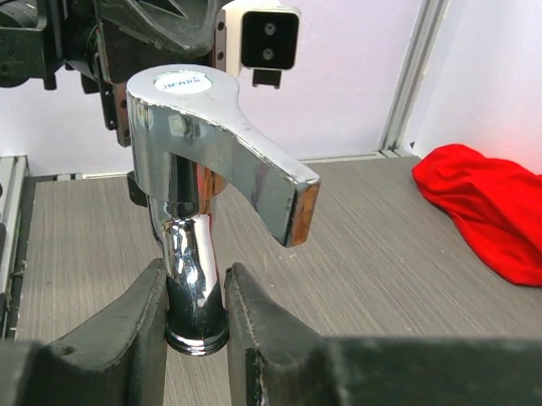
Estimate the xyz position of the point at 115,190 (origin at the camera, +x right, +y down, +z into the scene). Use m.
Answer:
(-0.243, -0.020, 0.653)

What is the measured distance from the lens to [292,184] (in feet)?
0.266

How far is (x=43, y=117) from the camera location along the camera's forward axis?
677 millimetres

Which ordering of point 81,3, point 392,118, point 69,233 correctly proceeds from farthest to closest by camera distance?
point 392,118, point 69,233, point 81,3

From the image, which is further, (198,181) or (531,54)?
(531,54)

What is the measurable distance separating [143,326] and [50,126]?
2.328 feet

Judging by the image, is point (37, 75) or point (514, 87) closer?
point (37, 75)

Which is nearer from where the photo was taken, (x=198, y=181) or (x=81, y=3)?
(x=198, y=181)

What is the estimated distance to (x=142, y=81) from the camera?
0.108 metres

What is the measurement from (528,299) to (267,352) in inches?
23.17

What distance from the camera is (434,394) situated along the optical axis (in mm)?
33

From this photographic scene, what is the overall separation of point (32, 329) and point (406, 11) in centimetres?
78.9

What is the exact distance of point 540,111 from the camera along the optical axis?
2.235 ft

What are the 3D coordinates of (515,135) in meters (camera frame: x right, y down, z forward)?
(0.364, -0.102, 0.721)

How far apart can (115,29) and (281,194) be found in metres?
0.189

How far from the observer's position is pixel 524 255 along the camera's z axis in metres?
0.603

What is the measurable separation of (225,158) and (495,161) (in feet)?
2.283

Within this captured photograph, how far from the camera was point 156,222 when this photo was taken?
118 mm

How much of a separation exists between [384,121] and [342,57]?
0.184 meters

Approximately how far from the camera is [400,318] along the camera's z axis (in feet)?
1.666

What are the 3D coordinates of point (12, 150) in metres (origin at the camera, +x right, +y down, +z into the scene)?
(-0.438, -0.091, 0.685)

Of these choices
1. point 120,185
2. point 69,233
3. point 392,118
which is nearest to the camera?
point 69,233

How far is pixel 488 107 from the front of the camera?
2.496 feet
